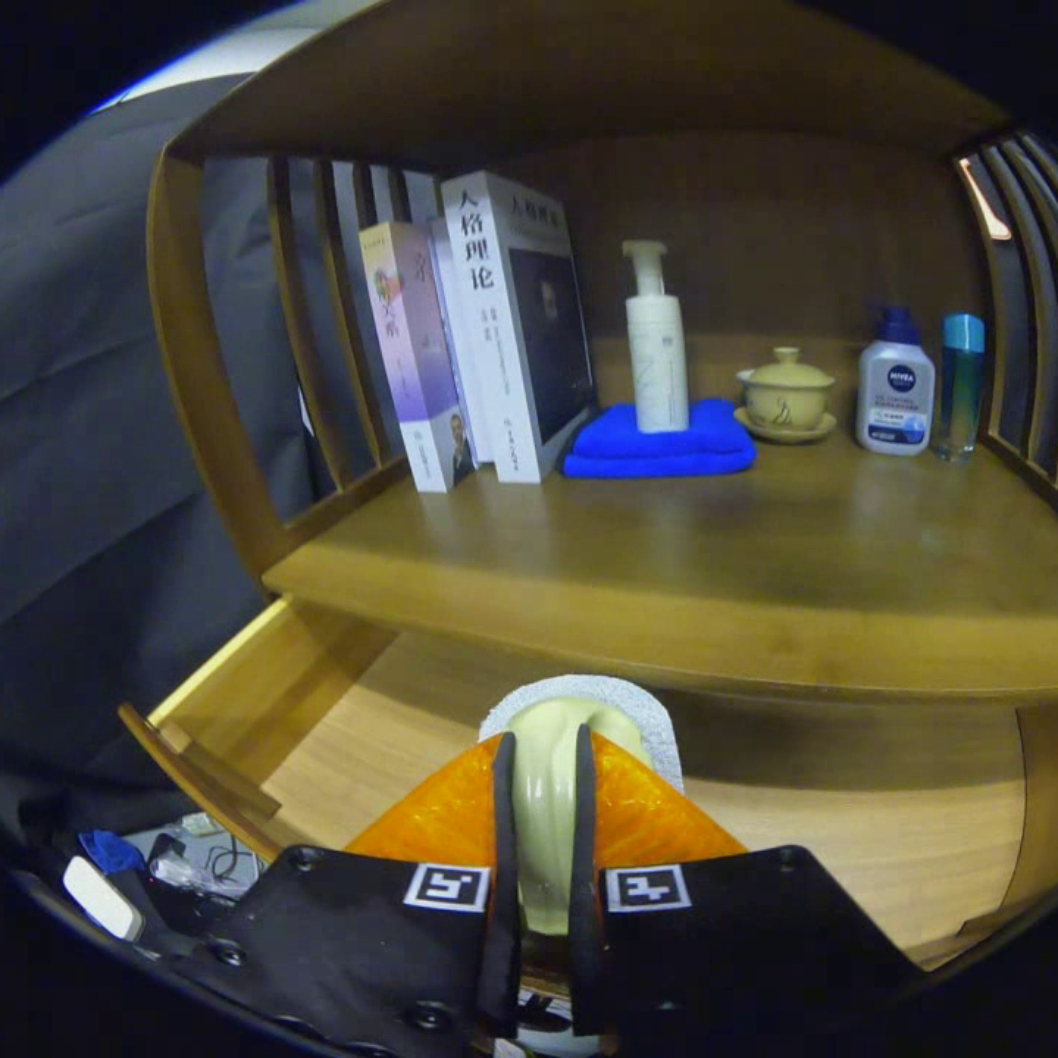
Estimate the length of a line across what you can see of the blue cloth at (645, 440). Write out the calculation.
Actual size ≈ 12.2 cm
Edges: (573, 444), (747, 435)
Apparent size = sqrt((747 - 573)^2 + (444 - 435)^2) = 174 px
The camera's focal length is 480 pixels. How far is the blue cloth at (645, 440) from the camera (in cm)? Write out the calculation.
Depth = focal length * actual size / apparent size = 480 * 12.2 / 174 = 33.7 cm
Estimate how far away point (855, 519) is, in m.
0.235
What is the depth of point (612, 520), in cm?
27.4
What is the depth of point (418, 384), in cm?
30.1
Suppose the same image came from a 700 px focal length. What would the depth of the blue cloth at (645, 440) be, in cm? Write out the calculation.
Depth = focal length * actual size / apparent size = 700 * 12.2 / 174 = 49.1 cm
